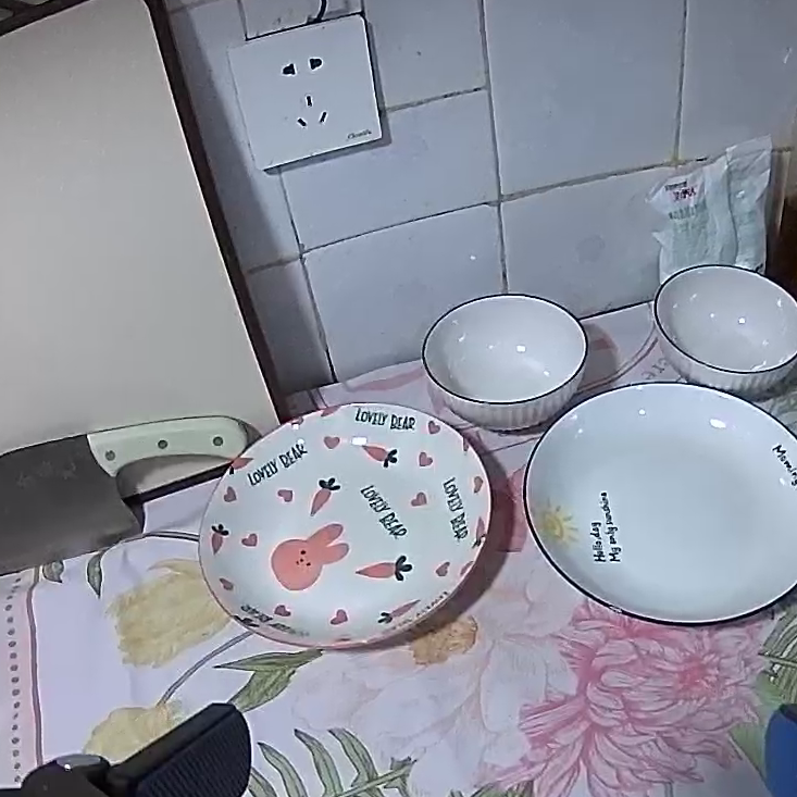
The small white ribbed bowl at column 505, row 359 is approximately 0.12 meters in width.
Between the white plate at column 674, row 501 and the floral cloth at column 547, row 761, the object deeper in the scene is the white plate.
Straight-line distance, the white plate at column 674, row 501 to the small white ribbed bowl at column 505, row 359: 0.18 meters.
